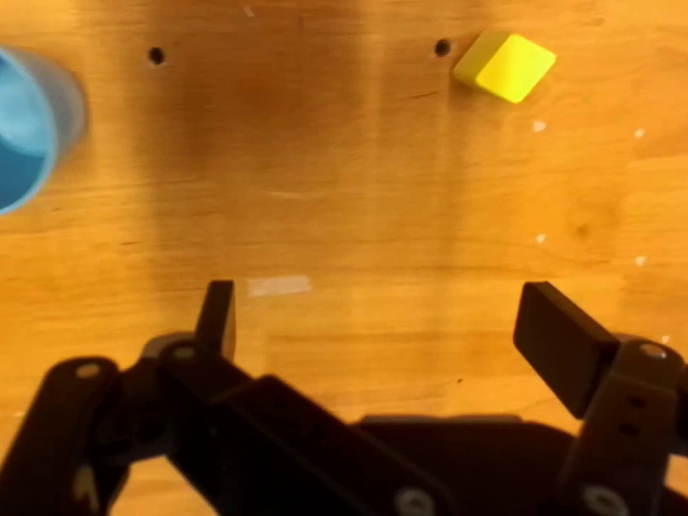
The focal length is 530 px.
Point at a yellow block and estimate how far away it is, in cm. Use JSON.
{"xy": [515, 68], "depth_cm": 26.7}
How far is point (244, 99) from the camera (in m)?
0.292
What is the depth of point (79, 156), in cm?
30.0
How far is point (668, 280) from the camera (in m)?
0.337
